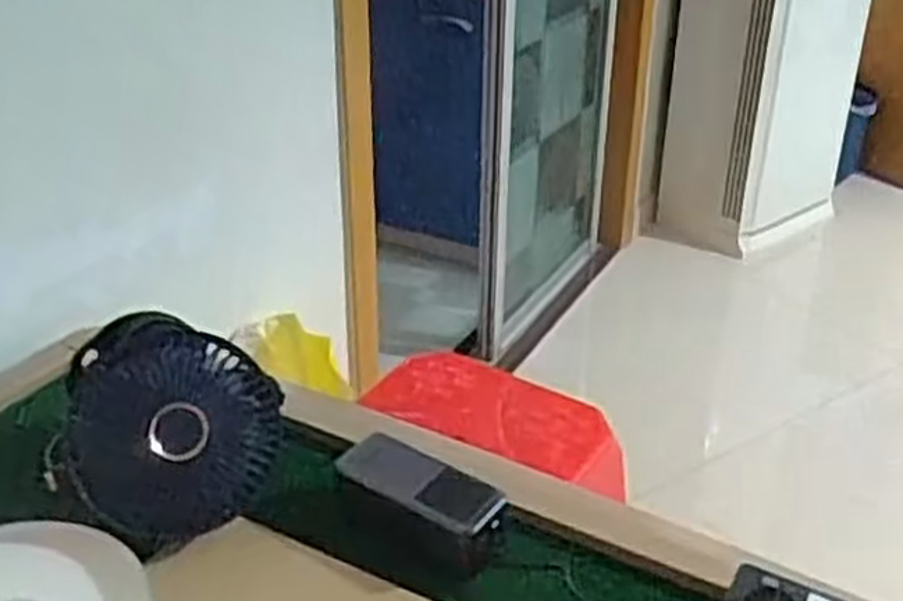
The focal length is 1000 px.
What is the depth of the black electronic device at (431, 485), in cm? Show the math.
Edge pixels: (349, 448), (493, 520)
Physical span ≈ 11.9 cm
Apparent span = √((493 − 349)² + (520 − 448)²) = 161 px
Depth = focal length × physical span ÷ apparent span = 1000 × 11.9 ÷ 161 = 73.9 cm
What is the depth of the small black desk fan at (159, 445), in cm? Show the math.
Edge pixels: (160, 312), (160, 549)
Physical span ≈ 18.0 cm
Apparent span = 549 − 312 = 237 px
Depth = focal length × physical span ÷ apparent span = 1000 × 18.0 ÷ 237 = 75.9 cm
